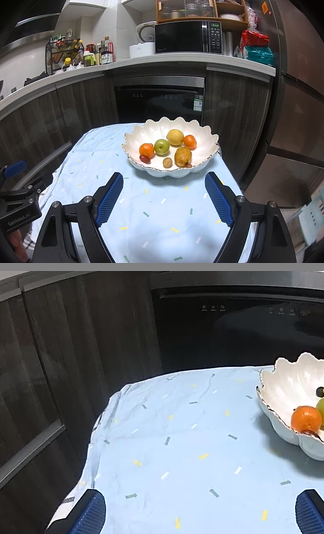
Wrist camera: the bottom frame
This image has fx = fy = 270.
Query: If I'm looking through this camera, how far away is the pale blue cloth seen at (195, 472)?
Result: The distance between the lens and the pale blue cloth seen at (195, 472) is 33.9 centimeters.
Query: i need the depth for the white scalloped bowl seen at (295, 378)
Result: Looking through the camera, the white scalloped bowl seen at (295, 378) is about 43.8 centimeters away.
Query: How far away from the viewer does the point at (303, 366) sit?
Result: The depth of the point at (303, 366) is 44.5 centimeters.
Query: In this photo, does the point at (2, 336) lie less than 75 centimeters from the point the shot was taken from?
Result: Yes.
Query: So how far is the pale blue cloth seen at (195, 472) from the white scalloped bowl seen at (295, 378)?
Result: Measured point to point, the pale blue cloth seen at (195, 472) and the white scalloped bowl seen at (295, 378) are 25.8 centimeters apart.
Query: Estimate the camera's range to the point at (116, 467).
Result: The point at (116, 467) has a depth from the camera of 36.7 centimeters.
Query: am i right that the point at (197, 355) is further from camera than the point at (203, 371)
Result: Yes.
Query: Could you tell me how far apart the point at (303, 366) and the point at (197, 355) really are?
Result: Between the point at (303, 366) and the point at (197, 355), the distance is 40.1 centimeters.
